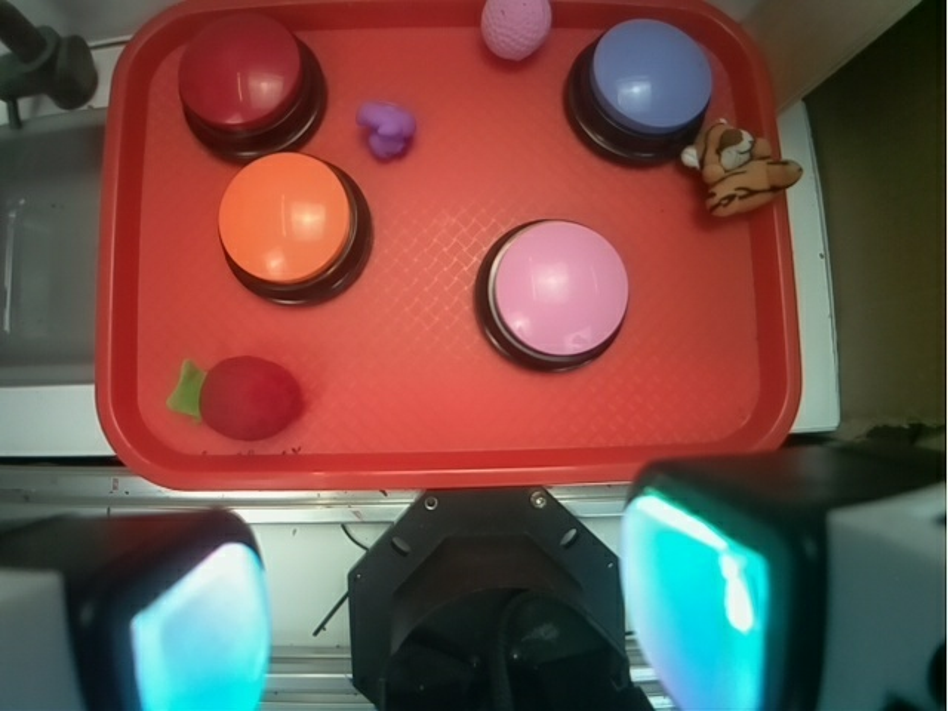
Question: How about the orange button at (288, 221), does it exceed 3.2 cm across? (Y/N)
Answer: Y.

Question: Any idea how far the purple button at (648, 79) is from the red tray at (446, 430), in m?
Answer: 0.228 m

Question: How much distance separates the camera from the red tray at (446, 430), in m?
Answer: The depth is 0.283 m.

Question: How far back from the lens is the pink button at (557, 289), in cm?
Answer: 25.3 cm or so.

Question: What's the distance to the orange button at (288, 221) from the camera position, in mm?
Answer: I'd estimate 251 mm.

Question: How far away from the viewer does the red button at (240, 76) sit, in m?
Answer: It's about 0.260 m away.

